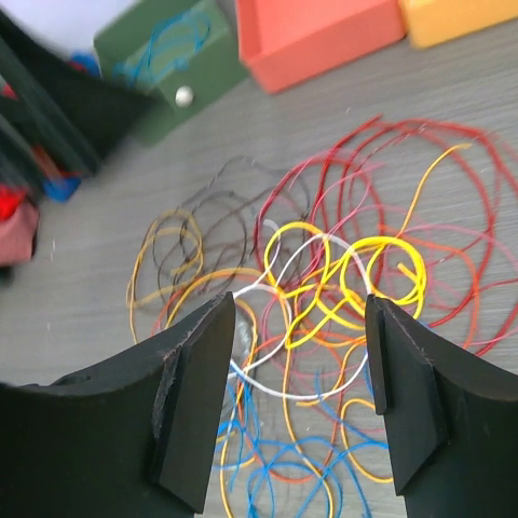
In the direction the gripper is pointing, how far off is the yellow bin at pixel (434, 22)? Measure in cm. Roughly is fine. Leave out the unit. 37
The yellow bin is to the right of the end effector, true? True or false? True
